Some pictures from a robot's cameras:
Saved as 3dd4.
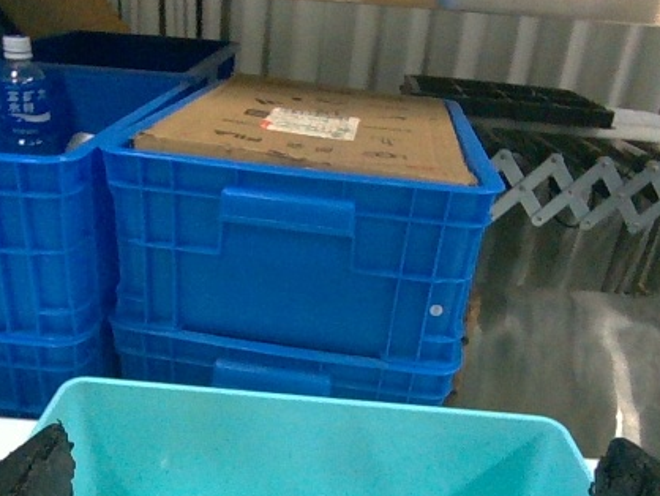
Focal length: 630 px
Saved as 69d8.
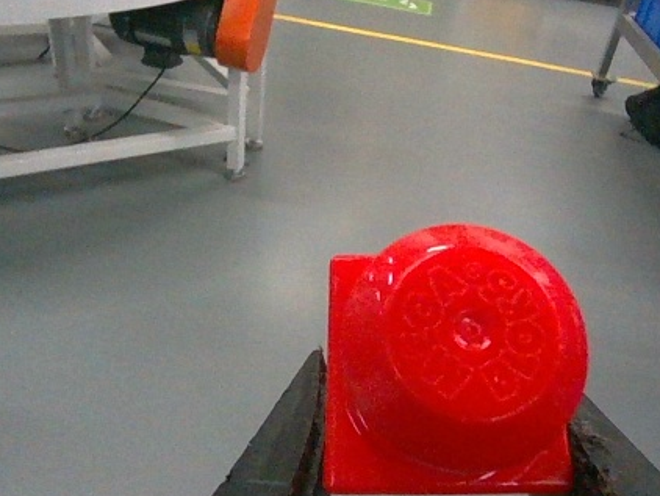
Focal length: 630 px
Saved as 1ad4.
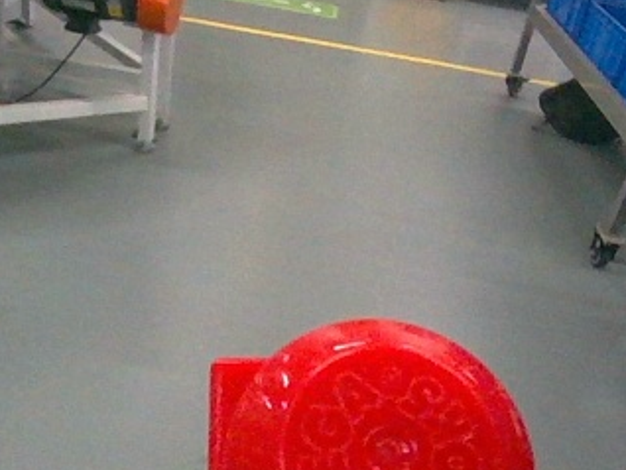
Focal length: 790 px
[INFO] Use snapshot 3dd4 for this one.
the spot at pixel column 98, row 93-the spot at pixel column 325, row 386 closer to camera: The spot at pixel column 325, row 386
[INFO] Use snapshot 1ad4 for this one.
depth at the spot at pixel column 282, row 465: 7.0 cm
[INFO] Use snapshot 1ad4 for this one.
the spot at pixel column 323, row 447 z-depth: 7.1 cm
